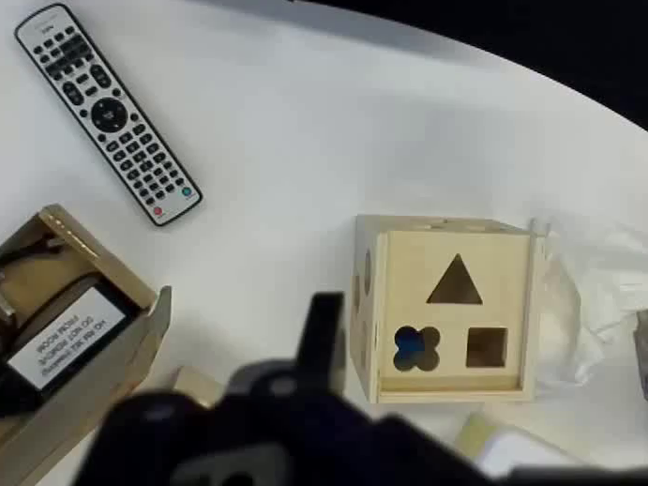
From the image, the width of the remote is estimated at 1.9 inches.
